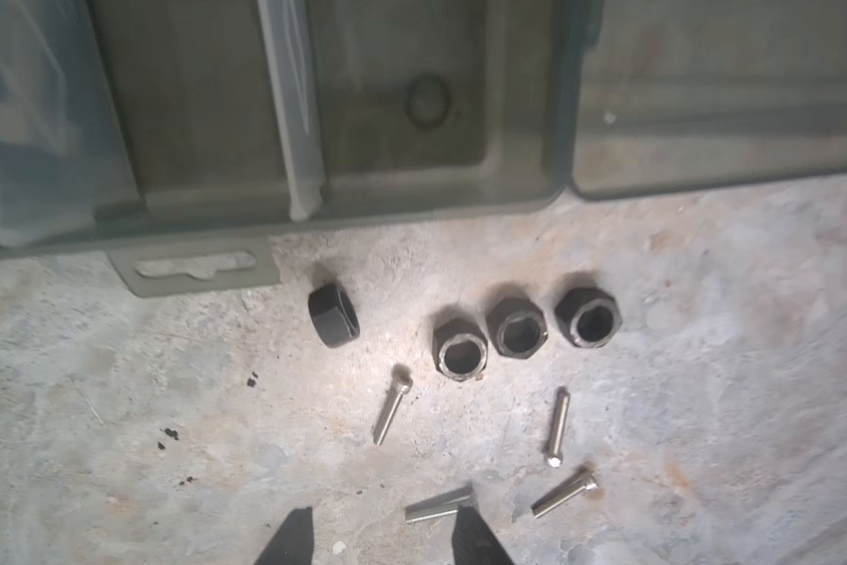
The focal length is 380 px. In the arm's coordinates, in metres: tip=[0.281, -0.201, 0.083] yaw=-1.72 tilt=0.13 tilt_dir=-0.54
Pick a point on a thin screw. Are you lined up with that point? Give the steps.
Thin screw: at (400, 382)
Where the gripper would land: (376, 364)
Gap right in the picture ≈ 0.009 m
Gap up in the picture ≈ -0.006 m
Picture right, in the arm's axes = (cos(yaw), sin(yaw)) = (cos(-1.72), sin(-1.72)) = (-0.149, -0.989)
Picture up, in the arm's axes = (-sin(yaw), cos(yaw)) = (0.989, -0.149)
Move = gap right * picture right + gap up * picture up = 0.009 * (-0.149, -0.989) + (-0.006) * (0.989, -0.149) = (-0.007, -0.008) m
Target = tip + move = (0.281, -0.201) + (-0.007, -0.008) = (0.274, -0.209) m
Length of the move = sqrt((-0.007)^2 + (-0.008)^2) = 0.011 m
Lined up (within 0.02 m)? 0.011 < 0.02, so yes
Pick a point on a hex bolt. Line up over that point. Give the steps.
Hex bolt: at (581, 481)
Where the gripper would land: (376, 364)
Gap right in the picture ≈ 0.100 m
Gap up in the picture ≈ -0.062 m
Picture right, in the arm's axes = (cos(yaw), sin(yaw)) = (cos(-1.72), sin(-1.72)) = (-0.149, -0.989)
Picture up, in the arm's axes = (-sin(yaw), cos(yaw)) = (0.989, -0.149)
Move = gap right * picture right + gap up * picture up = 0.100 * (-0.149, -0.989) + (-0.062) * (0.989, -0.149) = (-0.076, -0.090) m
Target = tip + move = (0.281, -0.201) + (-0.076, -0.090) = (0.205, -0.291) m
Length of the move = sqrt((-0.076)^2 + (-0.090)^2) = 0.118 m
Lined up to begin with (within 0.02 m)? 0.118 >= 0.02, so no
